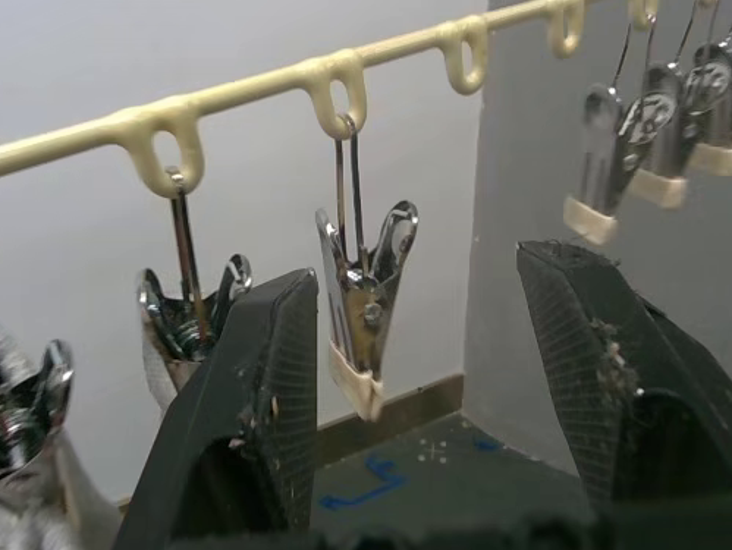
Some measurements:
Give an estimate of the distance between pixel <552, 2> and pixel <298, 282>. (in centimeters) 10.8
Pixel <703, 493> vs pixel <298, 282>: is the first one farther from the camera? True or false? False
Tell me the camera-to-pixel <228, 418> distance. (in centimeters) 6.8
